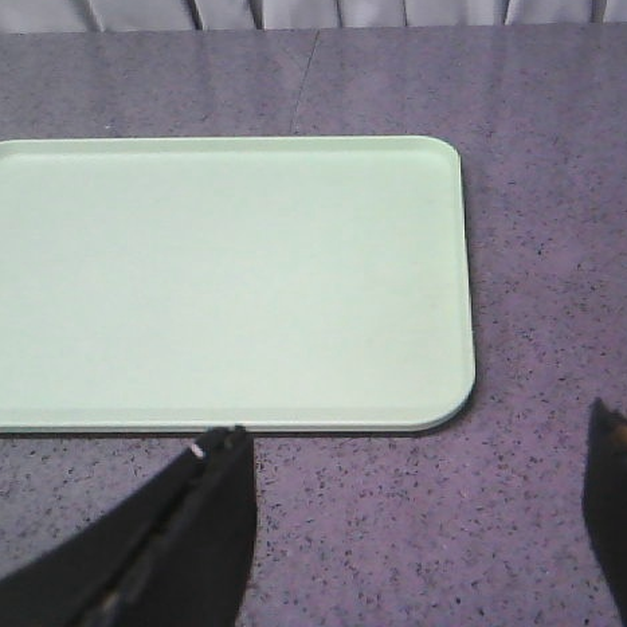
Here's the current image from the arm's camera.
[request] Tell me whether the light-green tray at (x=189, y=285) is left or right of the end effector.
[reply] Left
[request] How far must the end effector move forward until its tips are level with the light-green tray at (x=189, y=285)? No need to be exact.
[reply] 28 cm
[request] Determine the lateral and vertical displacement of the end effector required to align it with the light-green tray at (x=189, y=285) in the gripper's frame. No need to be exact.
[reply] Left by 13 cm and down by 7 cm
